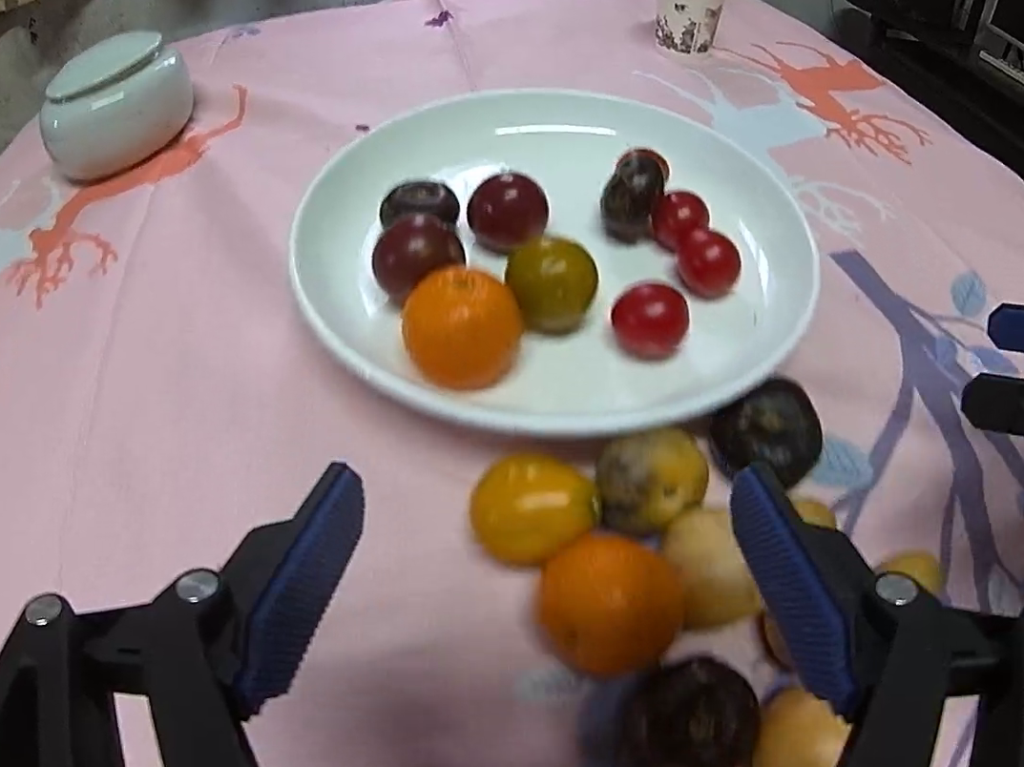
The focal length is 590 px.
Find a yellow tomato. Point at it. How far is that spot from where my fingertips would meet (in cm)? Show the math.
Where the fingertips would meet: pixel (543, 466), depth ≈ 13.1 cm
Yellow tomato: pixel (532, 507), depth ≈ 17.5 cm
Ahead = object depth - fingertip depth = 17.5 - 13.1 = 4.4 cm
Right of the fingertips ≈ -0.4 cm
Down from the fingertips ≈ 2.5 cm
Total distance = √(ahead² + right² + down²) = √(4.4² + (-0.4)² + 2.5²) = 5.1 cm
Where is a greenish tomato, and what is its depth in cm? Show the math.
Position in the image: (550, 282)
Edge pixels: (534, 238), (577, 330)
Apparent span = √((577 - 534)² + (330 - 238)²) = 102 px
Actual span ≈ 4.2 cm
Distance from the camera = focal length × actual span / apparent span = 590 × 4.2 / 102 = 24.3 cm
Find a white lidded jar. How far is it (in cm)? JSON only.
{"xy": [115, 104], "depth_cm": 32.2}
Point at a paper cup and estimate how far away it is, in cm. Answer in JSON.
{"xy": [689, 11], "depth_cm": 46.1}
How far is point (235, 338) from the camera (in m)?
0.252
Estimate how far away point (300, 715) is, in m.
0.144
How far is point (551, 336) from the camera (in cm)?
25.6
